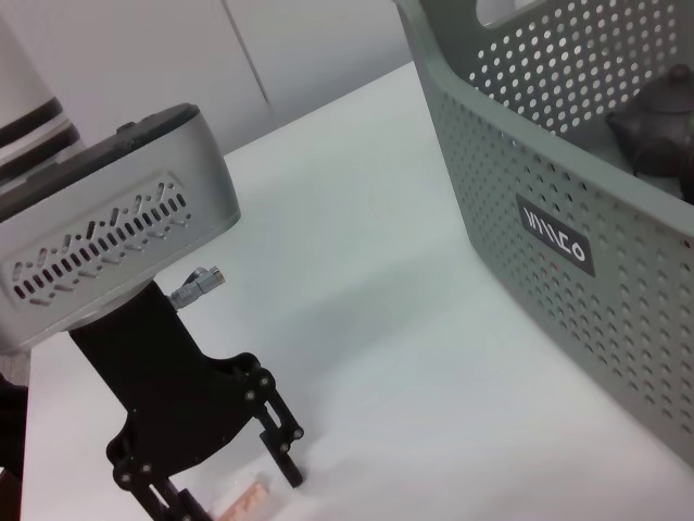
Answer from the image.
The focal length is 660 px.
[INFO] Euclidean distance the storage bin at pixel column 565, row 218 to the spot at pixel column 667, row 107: 21.0 cm
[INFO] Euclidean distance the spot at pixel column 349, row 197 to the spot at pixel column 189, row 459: 31.8 cm
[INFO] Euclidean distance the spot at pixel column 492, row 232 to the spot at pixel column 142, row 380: 21.1 cm
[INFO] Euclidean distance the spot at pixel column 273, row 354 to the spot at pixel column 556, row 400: 19.7 cm
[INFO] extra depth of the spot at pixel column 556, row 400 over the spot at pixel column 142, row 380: 6.5 cm
